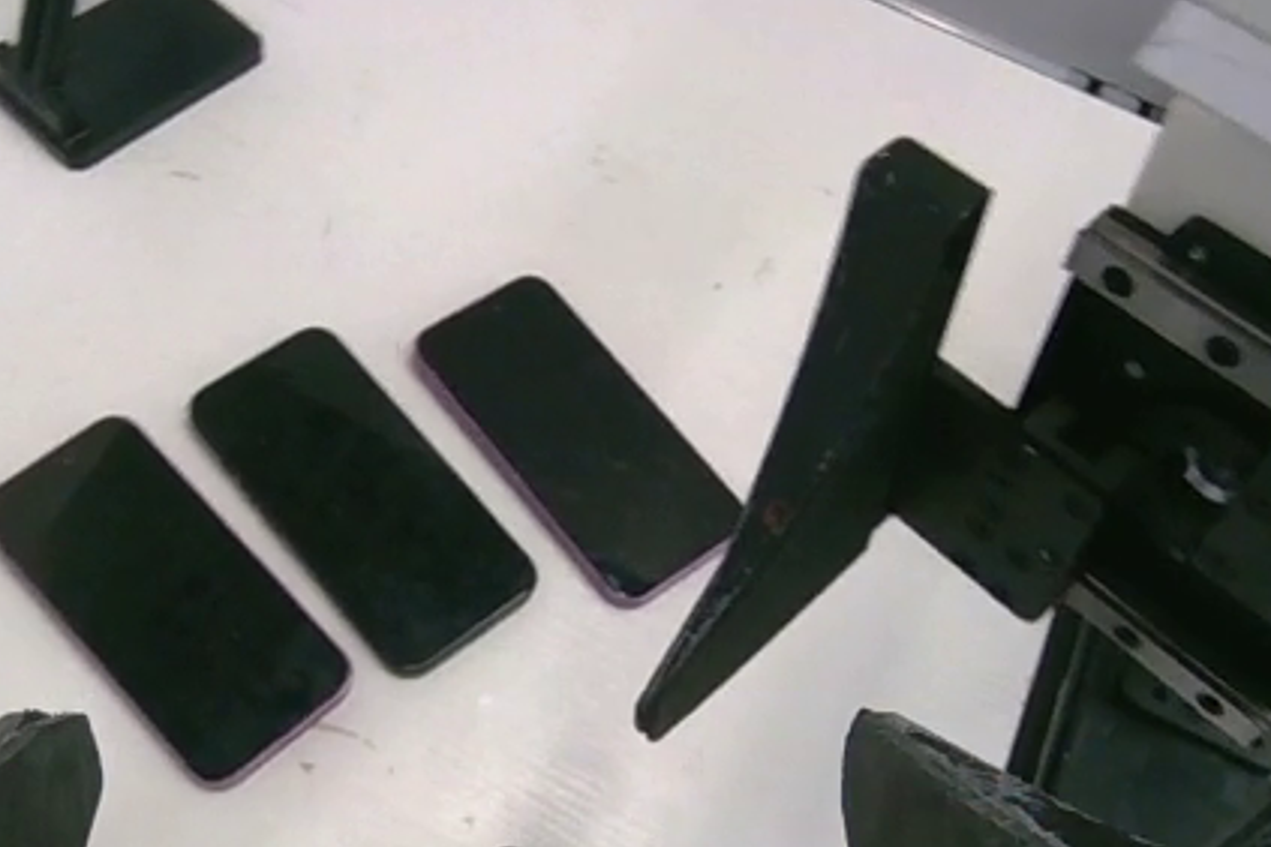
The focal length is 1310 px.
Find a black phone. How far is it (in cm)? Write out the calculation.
Position in the image: (539, 391)
Opposite edges: (472, 304), (689, 569)
Apparent size = sqrt((689 - 472)**2 + (569 - 304)**2) = 343 px
Actual size ~ 14.5 cm
Depth = focal length * actual size / apparent size = 1310 * 14.5 / 343 = 55.4 cm
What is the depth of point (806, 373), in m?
0.25
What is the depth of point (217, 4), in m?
0.61
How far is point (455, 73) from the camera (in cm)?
61.6
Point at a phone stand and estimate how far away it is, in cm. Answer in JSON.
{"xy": [97, 73], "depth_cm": 58.3}
